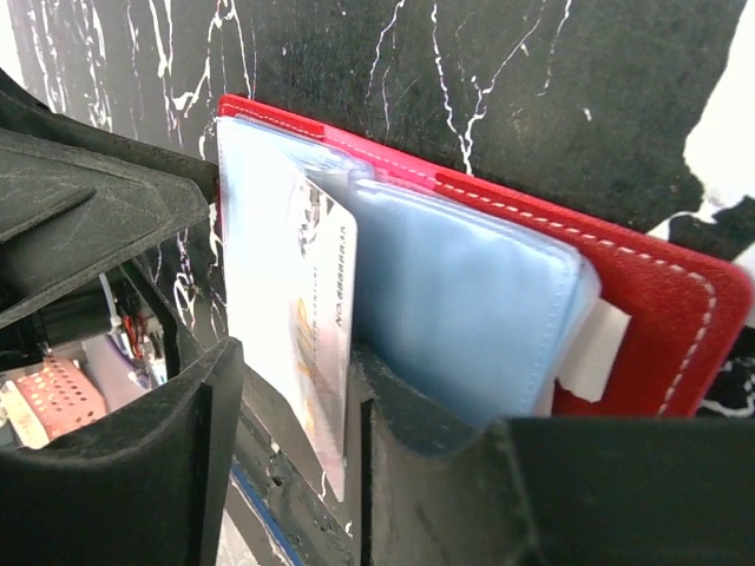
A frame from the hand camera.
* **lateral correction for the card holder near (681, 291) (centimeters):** right by 6.4
